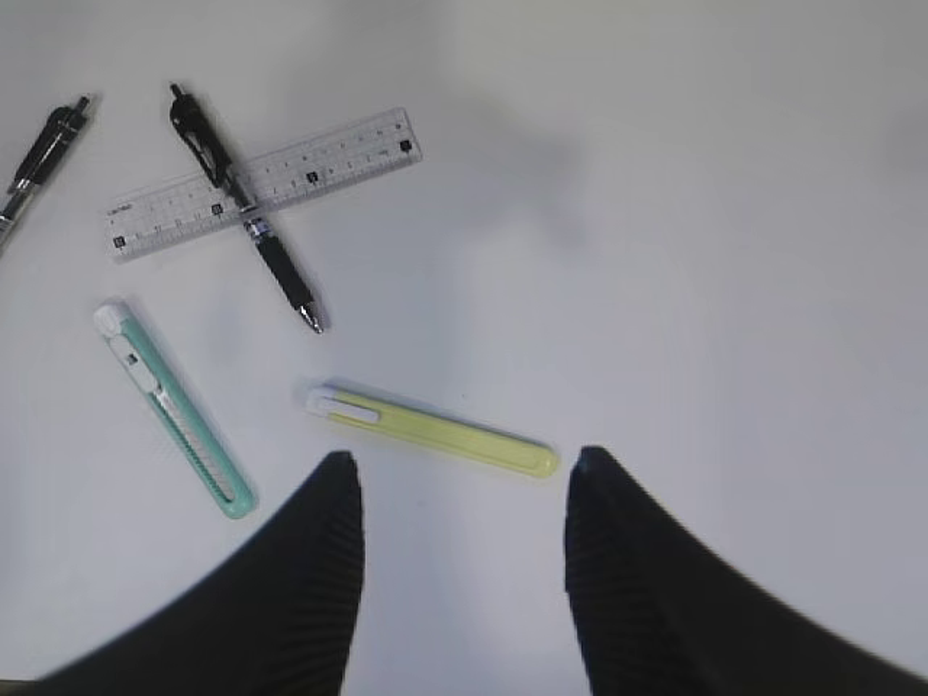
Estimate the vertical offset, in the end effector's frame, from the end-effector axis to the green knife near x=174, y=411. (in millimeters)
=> Down: 119mm.
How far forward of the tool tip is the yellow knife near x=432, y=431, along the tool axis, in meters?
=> Approx. 0.200m.
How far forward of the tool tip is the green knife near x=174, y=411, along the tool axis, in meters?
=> Approx. 0.217m.
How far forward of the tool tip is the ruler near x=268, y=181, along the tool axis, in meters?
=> Approx. 0.263m.
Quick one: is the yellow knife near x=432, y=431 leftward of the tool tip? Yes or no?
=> Yes.
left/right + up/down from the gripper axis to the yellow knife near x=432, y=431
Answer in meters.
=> Left: 0.010m, down: 0.124m.
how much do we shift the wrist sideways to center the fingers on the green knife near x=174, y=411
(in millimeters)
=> Left: 141mm.
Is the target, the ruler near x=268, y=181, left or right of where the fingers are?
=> Left.
